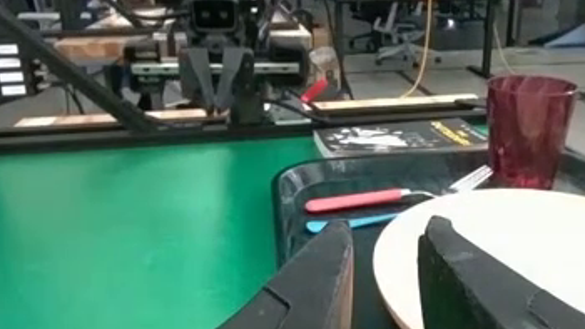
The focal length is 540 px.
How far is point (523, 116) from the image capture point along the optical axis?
0.501m

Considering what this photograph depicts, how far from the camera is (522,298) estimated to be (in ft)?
0.228

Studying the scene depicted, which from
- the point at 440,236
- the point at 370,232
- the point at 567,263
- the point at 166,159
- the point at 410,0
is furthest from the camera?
the point at 410,0

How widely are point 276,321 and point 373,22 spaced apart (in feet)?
16.416

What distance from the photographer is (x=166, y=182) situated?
0.629 meters

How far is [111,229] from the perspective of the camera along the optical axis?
52.5cm

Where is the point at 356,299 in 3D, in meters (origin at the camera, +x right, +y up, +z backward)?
(0.048, -0.099, -0.395)

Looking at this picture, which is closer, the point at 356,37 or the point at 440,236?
the point at 440,236

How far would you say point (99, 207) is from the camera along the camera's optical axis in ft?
1.887

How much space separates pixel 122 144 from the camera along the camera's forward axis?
2.457 ft

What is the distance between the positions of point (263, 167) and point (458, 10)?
4611 mm

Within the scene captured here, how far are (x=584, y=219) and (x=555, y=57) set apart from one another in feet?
17.267

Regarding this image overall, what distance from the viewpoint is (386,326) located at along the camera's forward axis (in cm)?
36.8

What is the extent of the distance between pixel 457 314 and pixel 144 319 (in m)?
0.351

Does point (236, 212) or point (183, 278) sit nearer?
point (183, 278)

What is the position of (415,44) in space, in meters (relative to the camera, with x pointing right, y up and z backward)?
(1.148, 1.119, -4.969)

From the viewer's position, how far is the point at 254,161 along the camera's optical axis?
0.678m

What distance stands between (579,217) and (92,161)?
559 millimetres

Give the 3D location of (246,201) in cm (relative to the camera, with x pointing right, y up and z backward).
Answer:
(-4.6, -3.8, -57.0)

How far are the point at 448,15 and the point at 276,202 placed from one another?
4697 mm

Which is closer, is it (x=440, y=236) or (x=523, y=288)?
(x=523, y=288)

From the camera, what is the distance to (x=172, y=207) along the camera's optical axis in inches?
22.28

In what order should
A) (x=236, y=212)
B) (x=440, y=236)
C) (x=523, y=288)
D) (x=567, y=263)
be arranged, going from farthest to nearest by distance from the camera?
(x=236, y=212) → (x=567, y=263) → (x=440, y=236) → (x=523, y=288)
